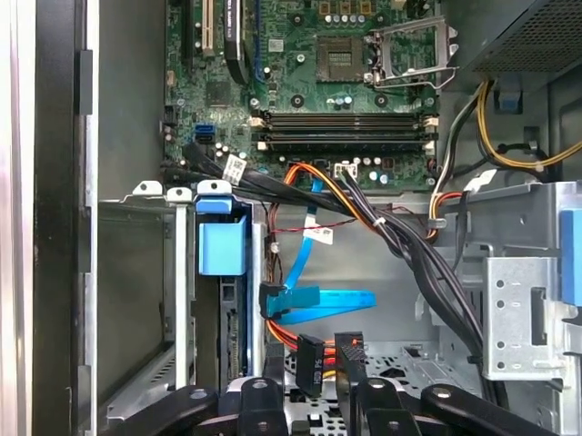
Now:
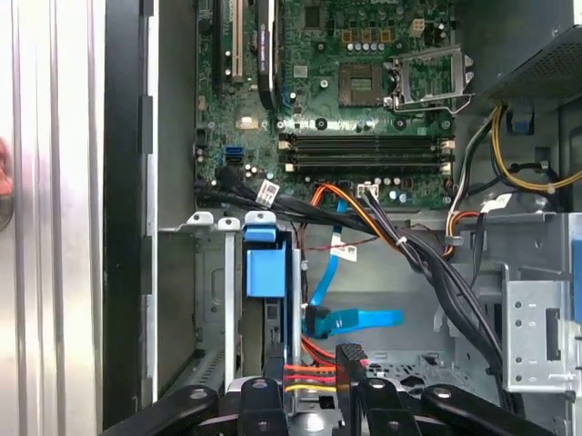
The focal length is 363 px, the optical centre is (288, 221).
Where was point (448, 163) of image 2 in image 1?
[431, 142]
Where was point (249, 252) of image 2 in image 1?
[202, 225]
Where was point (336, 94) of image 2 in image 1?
[314, 70]
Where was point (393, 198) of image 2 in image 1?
[373, 179]
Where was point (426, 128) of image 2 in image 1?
[408, 105]
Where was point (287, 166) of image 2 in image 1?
[260, 144]
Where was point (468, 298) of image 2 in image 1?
[450, 282]
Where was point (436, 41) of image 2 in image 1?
[419, 14]
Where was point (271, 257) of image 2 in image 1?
[226, 231]
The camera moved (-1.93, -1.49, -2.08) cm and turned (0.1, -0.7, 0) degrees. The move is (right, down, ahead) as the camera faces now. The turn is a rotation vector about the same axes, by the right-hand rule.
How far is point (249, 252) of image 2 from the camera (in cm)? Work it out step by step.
In image 1: (202, 225)
Lens distortion: small
Corrected for the turn = (202, 225) rotated by (-0.1, 0.7, 0) degrees = (207, 226)
Disparity in x = 207 − 249 = -42 px
Pixels from centre = 207 − 288 = -81 px
Depth = (focal length × move right − pixels from centre × move ahead) ÷ disparity = (363 × (-1.93) − (-81) × (-2.08)) ÷ (-42) = (-700.59 − 168.48) ÷ (-42) = -869.07 ÷ (-42) = 20.7 cm
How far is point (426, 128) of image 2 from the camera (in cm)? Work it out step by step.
In image 1: (408, 105)
Lens distortion: small
Corrected for the turn = (408, 105) rotated by (-0.1, 0.7, 0) degrees = (413, 105)
Disparity in y = 105 − 128 = -23 px
Pixels from centre = 105 − 221 = -116 px
Depth = (focal length × move down − pixels from centre × move ahead) ÷ disparity = (363 × (-1.49) − (-116) × (-2.08)) ÷ (-23) = (-540.87 − 241.28) ÷ (-23) = -782.15 ÷ (-23) = 34.0 cm
